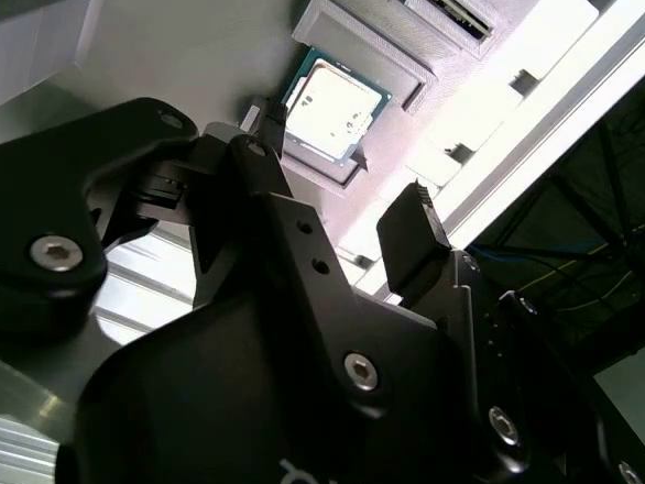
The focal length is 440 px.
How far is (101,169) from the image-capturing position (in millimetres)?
81

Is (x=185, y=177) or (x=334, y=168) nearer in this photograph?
(x=185, y=177)

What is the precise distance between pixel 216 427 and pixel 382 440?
2.6 cm

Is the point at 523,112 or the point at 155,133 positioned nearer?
the point at 155,133

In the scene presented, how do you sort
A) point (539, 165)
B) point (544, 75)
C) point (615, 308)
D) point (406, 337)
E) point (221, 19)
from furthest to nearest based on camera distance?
point (615, 308), point (539, 165), point (544, 75), point (221, 19), point (406, 337)

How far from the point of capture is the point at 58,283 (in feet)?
0.195

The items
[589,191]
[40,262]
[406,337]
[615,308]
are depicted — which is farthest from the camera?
[615,308]

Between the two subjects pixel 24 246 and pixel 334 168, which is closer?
pixel 24 246

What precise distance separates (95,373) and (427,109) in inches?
6.65

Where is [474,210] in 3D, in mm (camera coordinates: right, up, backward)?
(80, 16, -230)

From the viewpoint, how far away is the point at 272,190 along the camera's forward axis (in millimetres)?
101

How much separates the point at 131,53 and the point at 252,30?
50mm

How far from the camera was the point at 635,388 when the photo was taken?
1095 mm

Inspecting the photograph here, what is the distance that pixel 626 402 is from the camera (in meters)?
1.113

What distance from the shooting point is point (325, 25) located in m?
0.160

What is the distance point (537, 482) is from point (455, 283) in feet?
0.155

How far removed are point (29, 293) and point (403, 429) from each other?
0.060 meters

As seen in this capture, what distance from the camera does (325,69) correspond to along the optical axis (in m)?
0.166

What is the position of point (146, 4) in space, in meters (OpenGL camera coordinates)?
(-0.067, 0.090, -0.162)

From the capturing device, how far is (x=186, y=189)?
10.6cm

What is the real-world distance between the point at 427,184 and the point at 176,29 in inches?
5.25

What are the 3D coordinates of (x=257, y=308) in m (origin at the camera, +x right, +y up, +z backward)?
(-0.012, -0.012, -0.079)

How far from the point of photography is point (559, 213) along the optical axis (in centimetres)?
120.9
